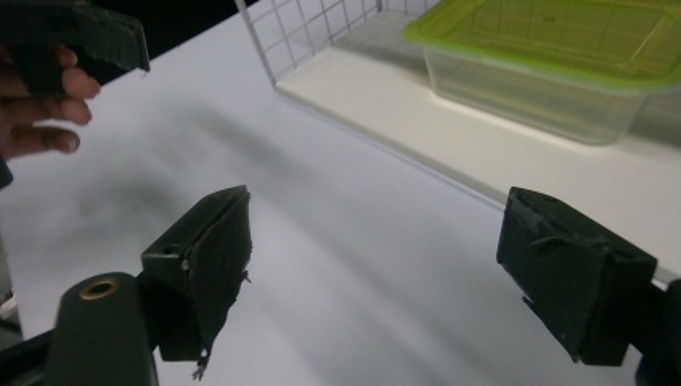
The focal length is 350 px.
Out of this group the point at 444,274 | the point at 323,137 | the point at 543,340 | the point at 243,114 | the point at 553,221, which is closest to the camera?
the point at 553,221

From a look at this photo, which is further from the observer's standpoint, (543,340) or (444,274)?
(444,274)

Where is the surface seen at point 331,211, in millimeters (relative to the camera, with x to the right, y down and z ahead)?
(-5, 13, 233)

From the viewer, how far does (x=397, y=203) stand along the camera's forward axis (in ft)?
0.741

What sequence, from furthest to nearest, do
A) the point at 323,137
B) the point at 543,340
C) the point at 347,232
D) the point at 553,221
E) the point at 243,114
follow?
1. the point at 243,114
2. the point at 323,137
3. the point at 347,232
4. the point at 543,340
5. the point at 553,221

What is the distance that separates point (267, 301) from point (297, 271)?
0.96 inches

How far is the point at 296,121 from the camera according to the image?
1.005 feet

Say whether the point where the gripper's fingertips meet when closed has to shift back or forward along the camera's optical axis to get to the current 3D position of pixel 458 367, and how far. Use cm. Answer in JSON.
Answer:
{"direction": "forward", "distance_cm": 4.6}

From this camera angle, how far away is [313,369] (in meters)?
0.171

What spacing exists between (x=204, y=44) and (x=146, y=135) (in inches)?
7.06

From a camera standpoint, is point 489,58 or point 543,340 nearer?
point 543,340

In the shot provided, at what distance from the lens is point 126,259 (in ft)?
0.798

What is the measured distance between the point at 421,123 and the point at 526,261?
0.180 meters

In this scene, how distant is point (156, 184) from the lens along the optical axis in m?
0.290

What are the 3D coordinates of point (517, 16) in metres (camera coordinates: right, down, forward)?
(0.135, -0.133, 0.262)

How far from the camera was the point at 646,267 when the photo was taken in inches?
2.28

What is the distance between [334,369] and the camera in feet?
0.555

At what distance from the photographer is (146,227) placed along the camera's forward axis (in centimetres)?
26.0

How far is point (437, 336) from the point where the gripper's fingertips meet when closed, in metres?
0.093

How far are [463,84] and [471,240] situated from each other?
4.23 inches

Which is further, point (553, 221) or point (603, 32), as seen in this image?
point (603, 32)

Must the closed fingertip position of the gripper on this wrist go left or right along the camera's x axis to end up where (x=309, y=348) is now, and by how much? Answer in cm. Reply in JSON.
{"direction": "left", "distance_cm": 2.5}

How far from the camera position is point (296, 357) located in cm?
17.6

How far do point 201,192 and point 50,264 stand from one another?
4.68 inches

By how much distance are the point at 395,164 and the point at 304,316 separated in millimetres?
120

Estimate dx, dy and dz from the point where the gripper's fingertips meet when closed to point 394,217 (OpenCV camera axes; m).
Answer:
(0.025, 0.009, 0.107)

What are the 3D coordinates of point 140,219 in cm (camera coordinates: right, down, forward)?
(-15.3, 2.1, 26.7)
